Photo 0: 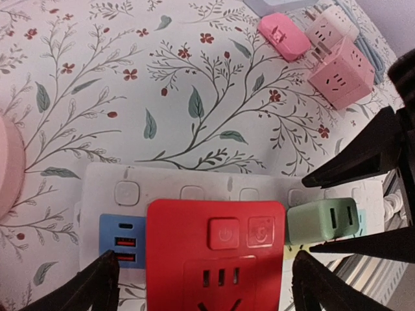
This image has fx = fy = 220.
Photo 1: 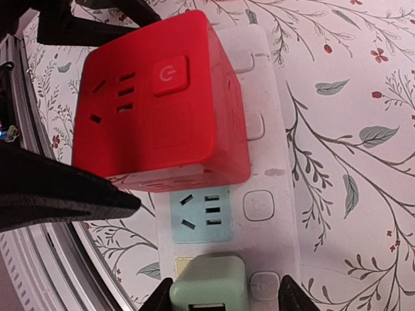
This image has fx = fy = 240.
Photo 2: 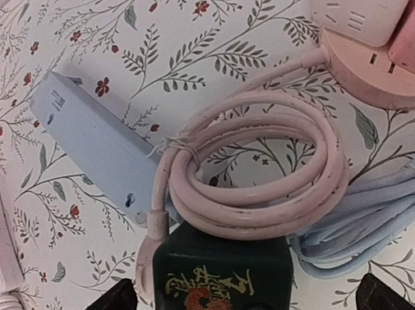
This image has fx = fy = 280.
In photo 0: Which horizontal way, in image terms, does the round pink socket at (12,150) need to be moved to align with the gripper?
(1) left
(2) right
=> (2) right
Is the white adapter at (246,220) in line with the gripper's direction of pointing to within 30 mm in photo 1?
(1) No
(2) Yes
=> (2) Yes
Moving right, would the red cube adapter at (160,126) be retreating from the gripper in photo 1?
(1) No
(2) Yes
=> (1) No
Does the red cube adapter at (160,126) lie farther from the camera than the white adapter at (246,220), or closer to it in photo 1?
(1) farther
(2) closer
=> (2) closer
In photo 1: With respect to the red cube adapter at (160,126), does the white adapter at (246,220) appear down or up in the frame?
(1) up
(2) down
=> (2) down
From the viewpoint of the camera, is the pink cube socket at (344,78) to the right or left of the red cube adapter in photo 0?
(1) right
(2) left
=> (1) right
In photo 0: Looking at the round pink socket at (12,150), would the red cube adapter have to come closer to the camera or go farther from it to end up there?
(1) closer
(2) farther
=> (2) farther
